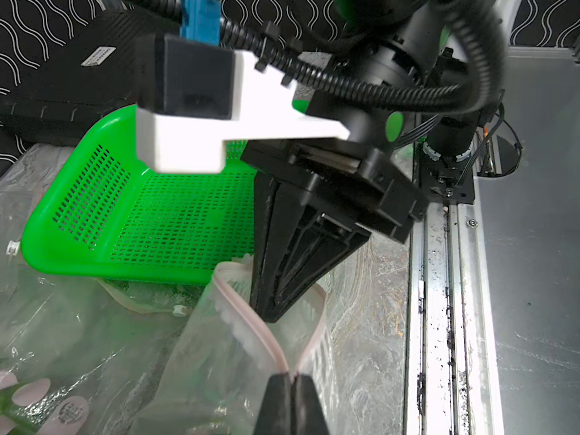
1. depth from camera for the spot at pixel (x=270, y=206)
Tell me briefly.
Maybe 19.1 cm.
2. Report the depth value at the spot at pixel (x=306, y=214). Tell me briefly.
About 18.2 cm from the camera.
3. The spot at pixel (x=513, y=295) — depth? Tell me briefly.
Estimated at 37.3 cm.
4. Between the spot at pixel (x=493, y=156) and the spot at pixel (x=579, y=175), what's the distance? Tell me briefly.
roughly 11.2 cm
5. Depth reading at the spot at pixel (x=579, y=175)? Tell me briefly.
Its depth is about 45.1 cm.
6. How far into the scene is the spot at pixel (x=493, y=156), counting from the camera? Tell me briefly.
It's roughly 48.1 cm from the lens.
7. Quick one: depth of the spot at pixel (x=93, y=170)? Tell me briefly.
The camera is 47.6 cm from the spot at pixel (x=93, y=170).
8. How far away from the viewer does the spot at pixel (x=345, y=342) sit? Tell me briefly.
Looks like 37.0 cm.
